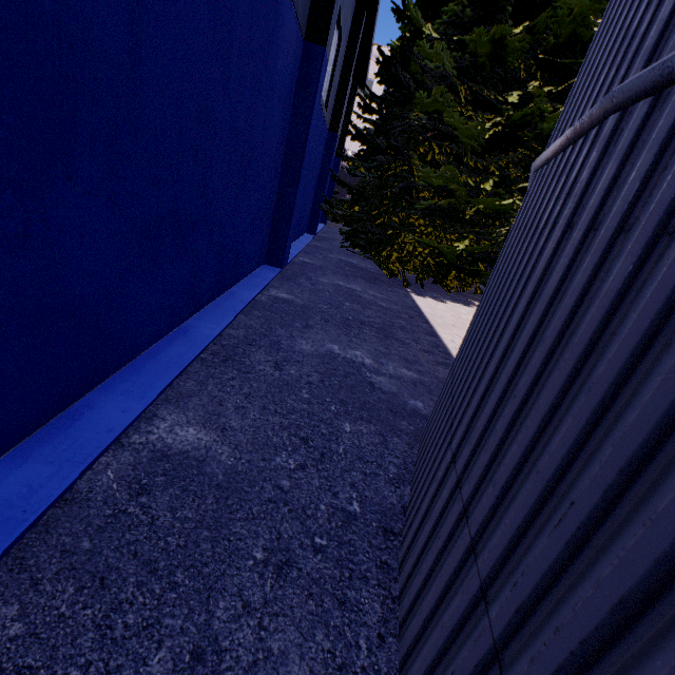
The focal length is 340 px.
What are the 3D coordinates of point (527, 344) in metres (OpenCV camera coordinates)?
(0.84, 0.03, 1.48)

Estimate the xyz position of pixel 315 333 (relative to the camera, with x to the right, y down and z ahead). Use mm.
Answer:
(-368, -63, 5738)

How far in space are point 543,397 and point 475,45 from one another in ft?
37.0

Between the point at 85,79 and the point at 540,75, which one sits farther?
the point at 540,75

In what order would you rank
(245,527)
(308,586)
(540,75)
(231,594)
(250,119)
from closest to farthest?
(231,594)
(308,586)
(245,527)
(250,119)
(540,75)

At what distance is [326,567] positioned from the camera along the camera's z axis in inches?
85.2

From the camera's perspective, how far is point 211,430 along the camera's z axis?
3.02 meters

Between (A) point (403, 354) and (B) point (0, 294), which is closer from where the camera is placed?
(B) point (0, 294)

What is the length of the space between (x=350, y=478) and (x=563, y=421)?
2.16 m

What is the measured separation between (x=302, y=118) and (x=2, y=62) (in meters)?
7.40

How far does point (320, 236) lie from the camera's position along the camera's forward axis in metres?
19.2

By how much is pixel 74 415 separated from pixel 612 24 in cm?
452

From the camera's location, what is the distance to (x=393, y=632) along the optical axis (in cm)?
193

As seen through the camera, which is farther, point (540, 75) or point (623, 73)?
point (540, 75)

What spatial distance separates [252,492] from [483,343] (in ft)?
6.50

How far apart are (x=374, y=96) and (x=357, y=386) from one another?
36.6 ft

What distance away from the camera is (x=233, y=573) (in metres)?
2.00

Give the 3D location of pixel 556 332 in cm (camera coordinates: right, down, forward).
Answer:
(84, -2, 129)

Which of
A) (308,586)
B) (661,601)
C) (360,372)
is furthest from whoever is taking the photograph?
(360,372)

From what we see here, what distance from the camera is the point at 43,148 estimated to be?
1974 mm

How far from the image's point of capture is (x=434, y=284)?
1405 centimetres

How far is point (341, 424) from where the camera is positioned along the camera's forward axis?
3.59m

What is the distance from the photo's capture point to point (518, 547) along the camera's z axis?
1.12 meters
